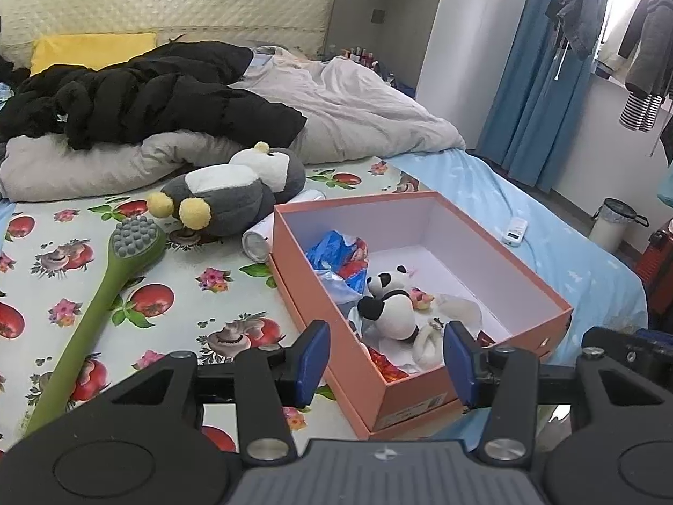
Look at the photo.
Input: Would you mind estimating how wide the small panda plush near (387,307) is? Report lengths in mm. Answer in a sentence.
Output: From the image, the width of the small panda plush near (387,307) is estimated at 73 mm.
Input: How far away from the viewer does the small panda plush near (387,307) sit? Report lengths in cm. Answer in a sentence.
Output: The distance from the camera to the small panda plush near (387,307) is 52.3 cm.
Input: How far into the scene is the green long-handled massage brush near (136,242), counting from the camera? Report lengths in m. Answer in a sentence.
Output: The depth of the green long-handled massage brush near (136,242) is 0.545 m.
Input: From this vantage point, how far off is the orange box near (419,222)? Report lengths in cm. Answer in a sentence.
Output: The orange box near (419,222) appears at a camera distance of 75.3 cm.
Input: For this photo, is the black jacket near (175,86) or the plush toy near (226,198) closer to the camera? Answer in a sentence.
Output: The black jacket near (175,86) and the plush toy near (226,198) differ in depth, and the closer of them is the plush toy.
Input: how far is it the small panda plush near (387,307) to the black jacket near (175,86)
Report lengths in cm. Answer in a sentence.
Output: Between the small panda plush near (387,307) and the black jacket near (175,86), the distance is 68.3 cm.
